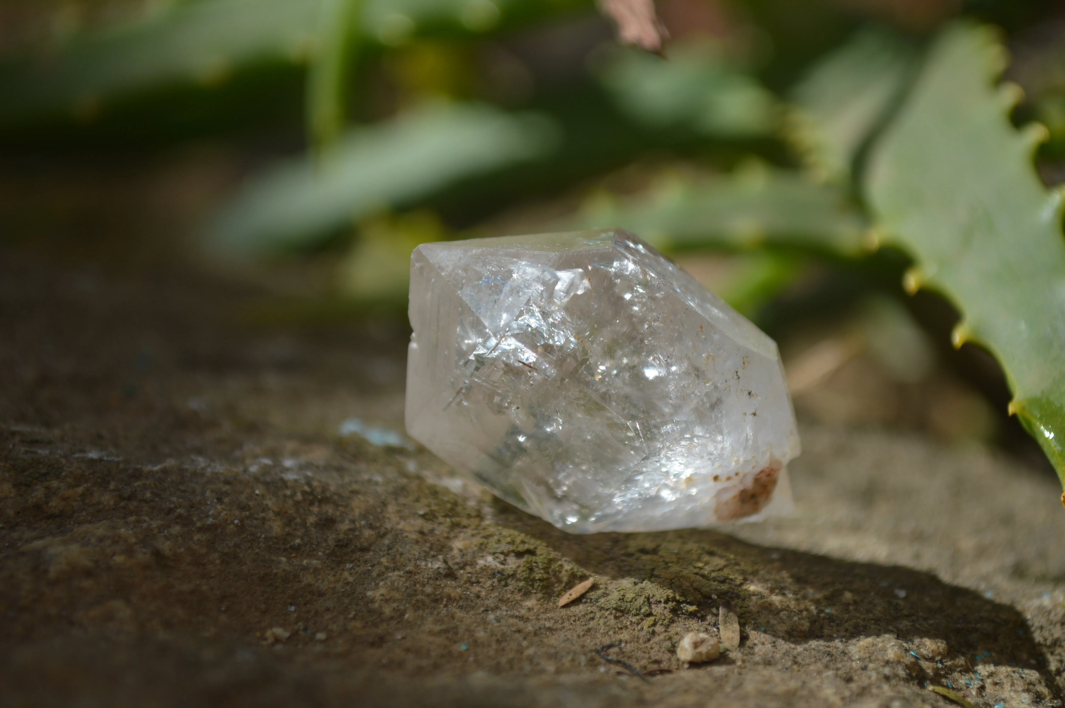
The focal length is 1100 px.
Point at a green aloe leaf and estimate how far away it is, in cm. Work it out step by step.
Position in the image: (378, 175)
Opposite edges: (209, 232), (544, 117)
Span in pixels = √((544 - 209)² + (232 - 117)²) = 354 px
Actual span ≈ 6.5 cm
Distance from the camera = focal length × actual span / span in pixels = 1100 × 6.5 / 354 = 20.2 cm
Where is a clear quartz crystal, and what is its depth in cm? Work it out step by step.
Position in the image: (594, 383)
Opposite edges: (412, 307), (783, 463)
Span in pixels = √((783 - 412)² + (463 - 307)²) = 402 px
Actual span ≈ 3.9 cm
Distance from the camera = focal length × actual span / span in pixels = 1100 × 3.9 / 402 = 10.7 cm
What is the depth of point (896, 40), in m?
0.17
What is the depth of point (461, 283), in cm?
10.5
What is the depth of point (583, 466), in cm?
10.6
